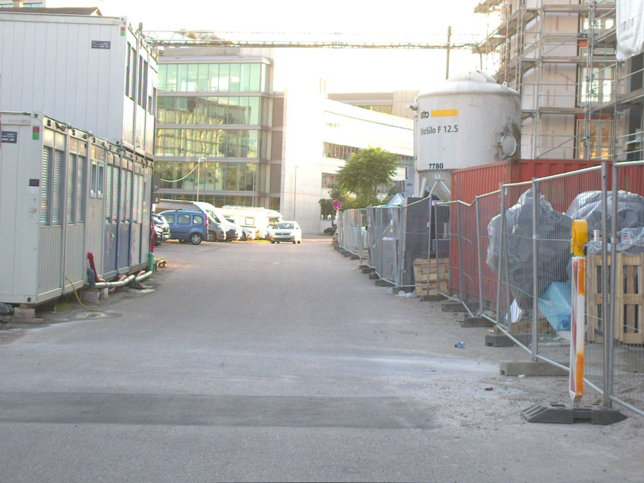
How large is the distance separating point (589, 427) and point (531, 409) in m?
1.12

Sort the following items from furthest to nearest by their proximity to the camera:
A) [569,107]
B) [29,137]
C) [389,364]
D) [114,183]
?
[569,107]
[114,183]
[29,137]
[389,364]

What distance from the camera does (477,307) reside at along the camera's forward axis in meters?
23.6

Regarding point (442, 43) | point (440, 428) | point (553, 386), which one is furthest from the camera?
point (442, 43)

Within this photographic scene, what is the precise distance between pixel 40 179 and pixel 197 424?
10.7 m

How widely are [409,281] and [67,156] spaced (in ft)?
39.0

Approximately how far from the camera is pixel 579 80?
2175 inches

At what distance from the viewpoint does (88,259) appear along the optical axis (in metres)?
24.1

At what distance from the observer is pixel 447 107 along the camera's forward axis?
32.4 m

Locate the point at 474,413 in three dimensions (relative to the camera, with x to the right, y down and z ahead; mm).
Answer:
(1239, 1390, 11233)

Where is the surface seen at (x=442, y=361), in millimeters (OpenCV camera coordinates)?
(1392, 1376, 15954)

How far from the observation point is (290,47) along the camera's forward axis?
3839cm

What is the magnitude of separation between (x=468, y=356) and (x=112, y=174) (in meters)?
12.2

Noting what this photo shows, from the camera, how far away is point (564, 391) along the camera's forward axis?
12.9 meters

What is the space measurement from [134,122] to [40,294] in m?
10.3

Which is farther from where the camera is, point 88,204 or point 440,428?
point 88,204

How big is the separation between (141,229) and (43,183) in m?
12.0

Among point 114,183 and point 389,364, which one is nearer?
point 389,364

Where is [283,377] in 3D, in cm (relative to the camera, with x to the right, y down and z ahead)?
(-38, 136, 1386)

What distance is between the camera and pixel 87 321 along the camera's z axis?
21.0 m

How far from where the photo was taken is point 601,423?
10.5 meters

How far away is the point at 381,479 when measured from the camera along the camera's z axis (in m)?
8.28

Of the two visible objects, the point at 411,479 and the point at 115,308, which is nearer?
the point at 411,479
